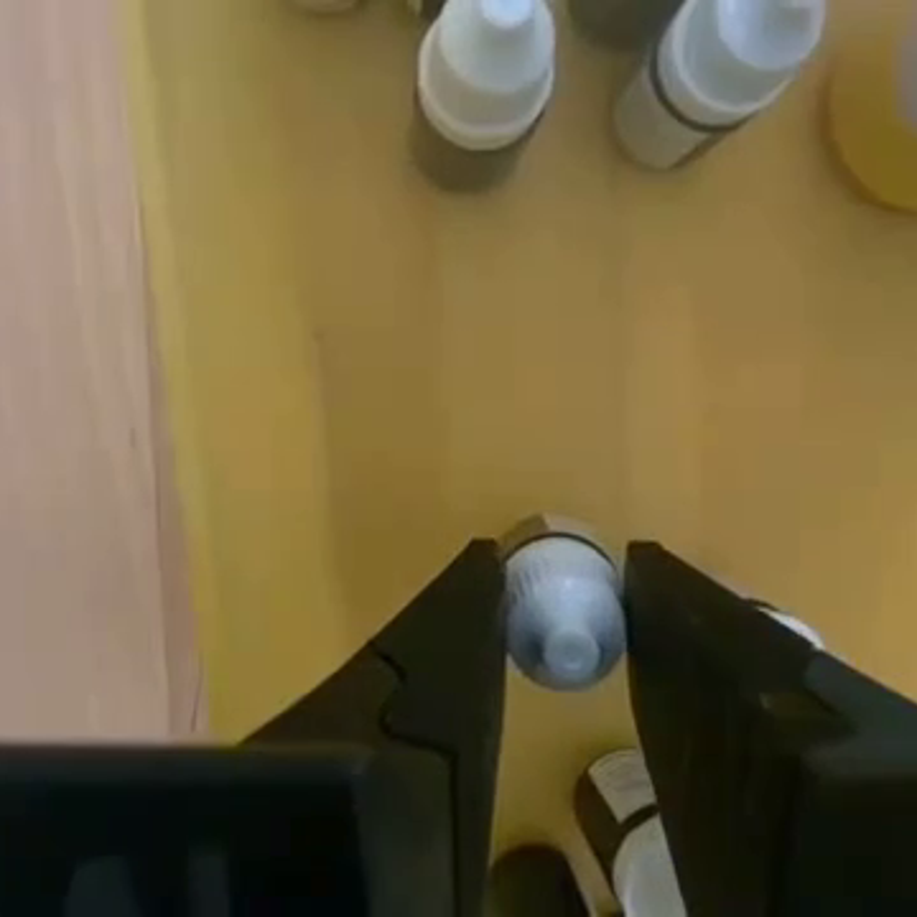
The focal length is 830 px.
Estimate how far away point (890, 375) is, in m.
0.15
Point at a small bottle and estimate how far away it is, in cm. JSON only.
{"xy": [487, 42], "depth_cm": 9.8}
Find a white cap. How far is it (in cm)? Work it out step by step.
Pixel: (737, 47)
Opposite edges: (661, 63), (803, 63)
Size in pixels = 803 - 661 = 142 px
Actual size: about 2.0 cm
Depth = focal length * actual size / size in pixels = 830 * 2.0 / 142 = 11.7 cm
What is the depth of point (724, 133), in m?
0.13
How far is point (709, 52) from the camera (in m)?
0.11
